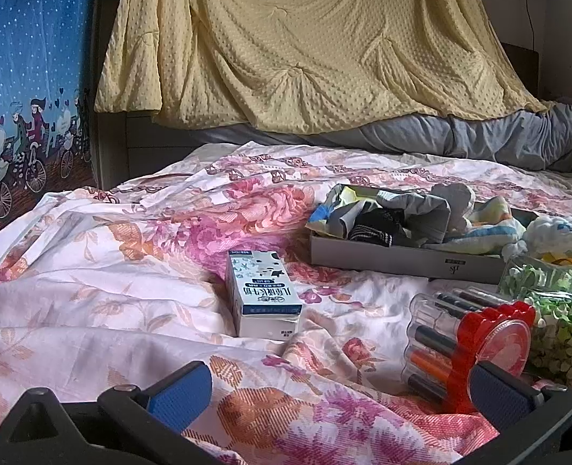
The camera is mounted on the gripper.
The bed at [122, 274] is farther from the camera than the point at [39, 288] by 5.8 cm.
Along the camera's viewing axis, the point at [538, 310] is 27.7 cm out.
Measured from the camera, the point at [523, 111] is 117.8 cm away.
